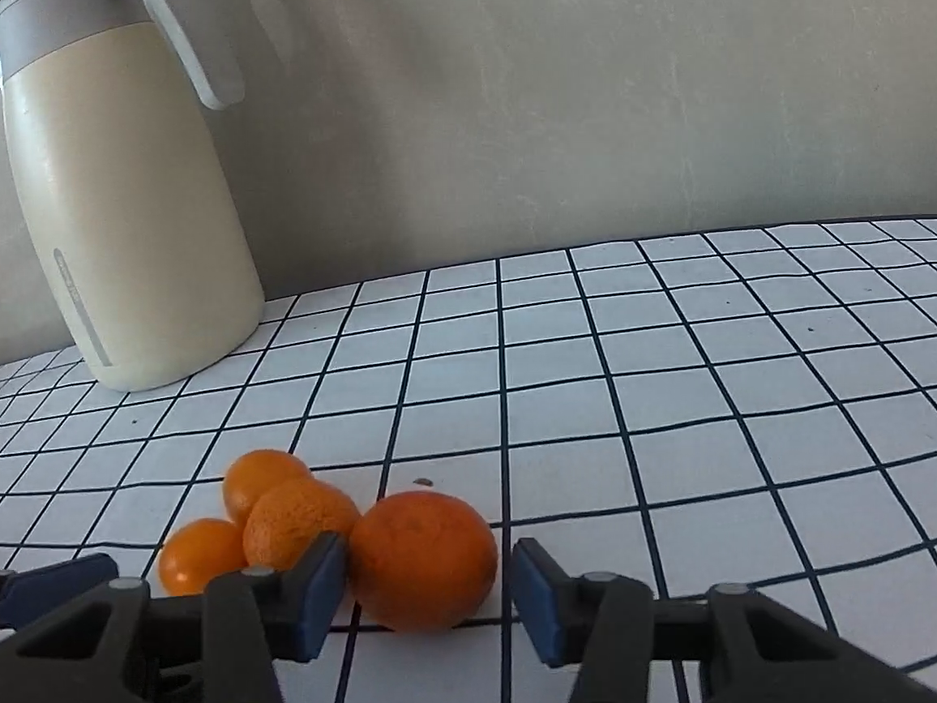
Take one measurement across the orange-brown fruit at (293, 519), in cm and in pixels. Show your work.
Physical size ≈ 3.5 cm
Endpoints: (243, 549), (342, 492)
Apparent size = sqrt((342 - 243)^2 + (549 - 492)^2) = 114 px
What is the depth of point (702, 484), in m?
0.19
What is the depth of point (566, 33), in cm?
33.2
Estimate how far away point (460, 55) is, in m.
0.35
